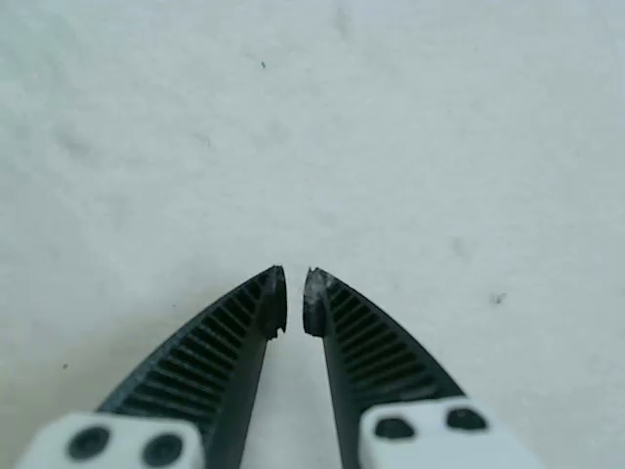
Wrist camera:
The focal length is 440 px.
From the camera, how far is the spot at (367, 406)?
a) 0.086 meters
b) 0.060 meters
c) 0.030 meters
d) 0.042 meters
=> a)
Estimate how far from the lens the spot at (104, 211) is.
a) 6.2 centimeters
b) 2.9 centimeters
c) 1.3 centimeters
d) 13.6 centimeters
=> d)
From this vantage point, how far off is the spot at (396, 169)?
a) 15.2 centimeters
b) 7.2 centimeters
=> a)
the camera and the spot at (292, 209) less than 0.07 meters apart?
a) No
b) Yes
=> a)
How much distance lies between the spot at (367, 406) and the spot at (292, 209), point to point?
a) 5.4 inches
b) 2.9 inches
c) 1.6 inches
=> b)
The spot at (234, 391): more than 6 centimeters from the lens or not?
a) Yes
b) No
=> a)
